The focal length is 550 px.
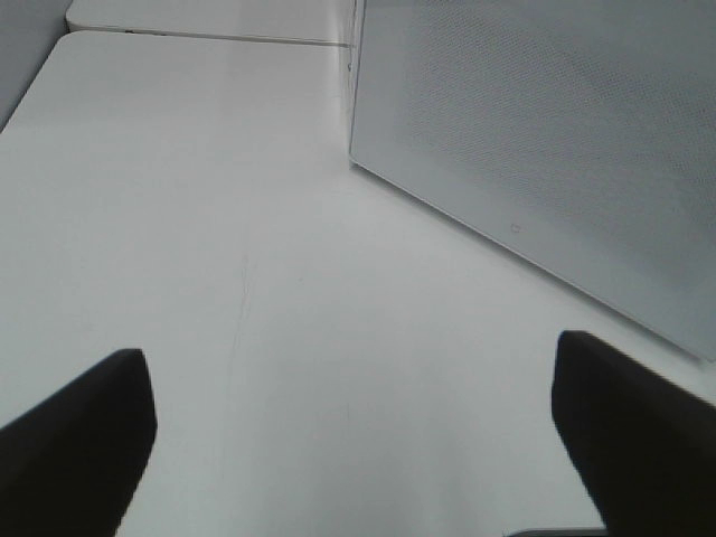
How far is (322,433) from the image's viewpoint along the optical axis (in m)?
0.37

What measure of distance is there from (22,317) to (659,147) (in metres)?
0.43

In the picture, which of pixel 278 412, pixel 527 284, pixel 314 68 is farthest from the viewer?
pixel 314 68

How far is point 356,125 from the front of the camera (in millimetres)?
512

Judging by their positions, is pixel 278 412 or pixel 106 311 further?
pixel 106 311

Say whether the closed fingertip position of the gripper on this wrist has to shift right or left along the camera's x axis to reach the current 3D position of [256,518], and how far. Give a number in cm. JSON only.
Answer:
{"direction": "left", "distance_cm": 5.9}

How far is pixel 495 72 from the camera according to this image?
0.36 meters

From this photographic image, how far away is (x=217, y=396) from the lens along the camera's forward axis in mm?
379

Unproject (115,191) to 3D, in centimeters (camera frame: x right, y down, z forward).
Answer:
(-21.6, -4.7, 50.0)

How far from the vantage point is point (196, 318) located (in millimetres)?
419

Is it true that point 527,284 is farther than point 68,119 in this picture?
No

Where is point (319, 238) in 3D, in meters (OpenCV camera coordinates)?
(-0.032, -0.005, 0.480)

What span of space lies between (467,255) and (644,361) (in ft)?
0.51

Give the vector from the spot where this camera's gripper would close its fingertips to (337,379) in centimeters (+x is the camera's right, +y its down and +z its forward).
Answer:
(-1.3, 6.5, 27.3)

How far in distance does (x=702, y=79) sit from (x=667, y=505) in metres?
0.25

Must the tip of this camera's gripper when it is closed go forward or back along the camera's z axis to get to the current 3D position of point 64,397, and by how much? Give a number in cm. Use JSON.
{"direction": "back", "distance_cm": 2.5}

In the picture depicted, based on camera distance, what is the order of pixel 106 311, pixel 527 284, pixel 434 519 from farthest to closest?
pixel 527 284, pixel 106 311, pixel 434 519

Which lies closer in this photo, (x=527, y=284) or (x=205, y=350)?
(x=205, y=350)

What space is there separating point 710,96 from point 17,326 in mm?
457

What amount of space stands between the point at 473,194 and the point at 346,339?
0.15 m

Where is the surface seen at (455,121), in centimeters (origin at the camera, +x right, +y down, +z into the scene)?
(7.4, -9.1, 40.8)

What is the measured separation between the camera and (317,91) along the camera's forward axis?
2.047ft

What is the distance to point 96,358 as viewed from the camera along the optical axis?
1.287 feet

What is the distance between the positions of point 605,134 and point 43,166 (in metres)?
0.47

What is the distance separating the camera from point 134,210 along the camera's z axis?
48.7 cm

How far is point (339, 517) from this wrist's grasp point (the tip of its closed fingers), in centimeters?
25.1

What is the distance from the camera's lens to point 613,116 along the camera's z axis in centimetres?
30.9
